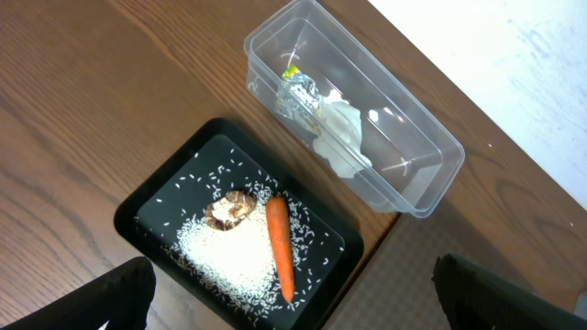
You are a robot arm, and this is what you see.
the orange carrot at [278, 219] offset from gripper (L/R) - left: 23 mm
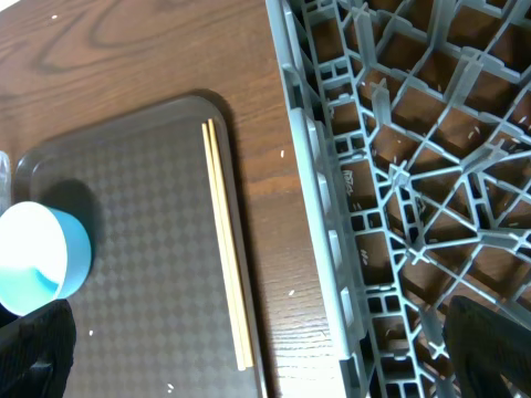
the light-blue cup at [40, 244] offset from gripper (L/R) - left: 267 mm
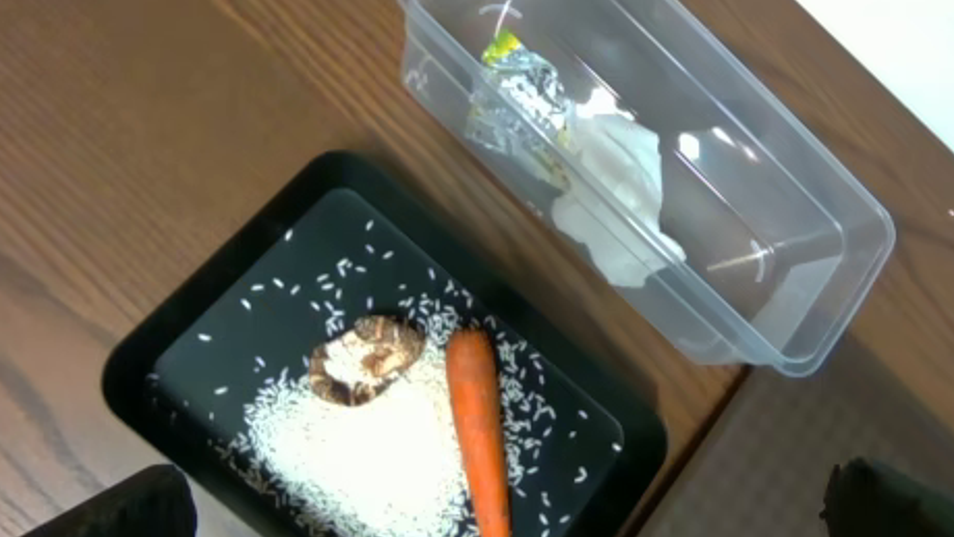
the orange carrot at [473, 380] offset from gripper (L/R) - left: 23 mm
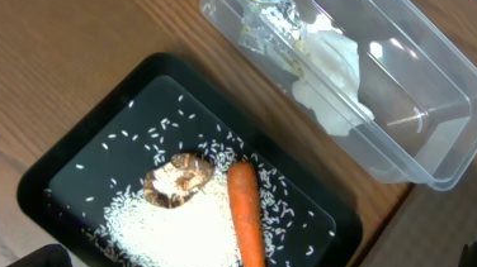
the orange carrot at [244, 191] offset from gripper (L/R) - left: 23 mm
